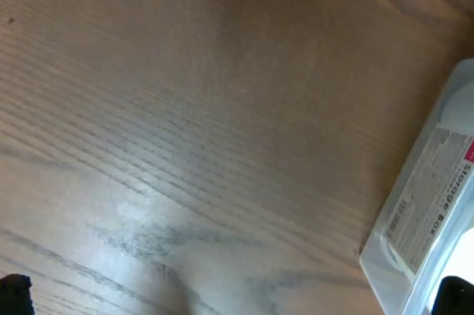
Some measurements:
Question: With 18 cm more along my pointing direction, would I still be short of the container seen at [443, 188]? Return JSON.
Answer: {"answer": false}

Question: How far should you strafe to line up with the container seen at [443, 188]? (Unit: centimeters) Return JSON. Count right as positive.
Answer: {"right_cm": 11.6}

